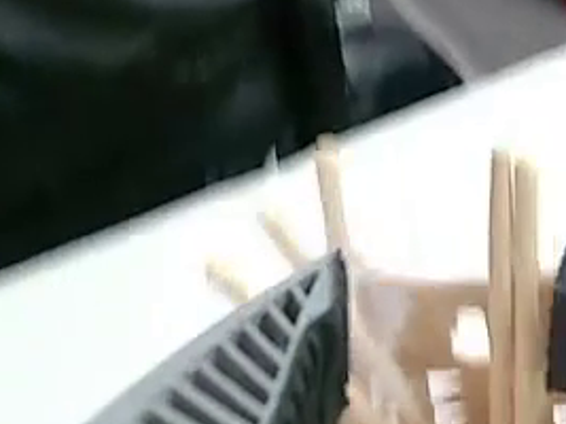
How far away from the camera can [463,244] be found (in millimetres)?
367

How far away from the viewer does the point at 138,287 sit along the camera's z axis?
381 mm

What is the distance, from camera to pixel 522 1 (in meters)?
1.46

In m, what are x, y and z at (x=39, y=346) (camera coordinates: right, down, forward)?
(-0.088, 0.048, 0.372)

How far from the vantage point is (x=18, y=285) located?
390mm

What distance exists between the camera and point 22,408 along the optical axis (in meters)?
0.36

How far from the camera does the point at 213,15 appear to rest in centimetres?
63.7

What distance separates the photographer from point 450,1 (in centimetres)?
148.4

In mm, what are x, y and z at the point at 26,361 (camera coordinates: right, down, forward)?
(-92, 53, 370)

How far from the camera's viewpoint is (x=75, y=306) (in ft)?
1.25

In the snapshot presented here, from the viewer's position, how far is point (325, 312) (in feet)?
0.38

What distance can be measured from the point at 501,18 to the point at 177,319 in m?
1.19

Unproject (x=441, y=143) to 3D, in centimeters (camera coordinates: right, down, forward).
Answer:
(6.6, -2.8, 39.5)
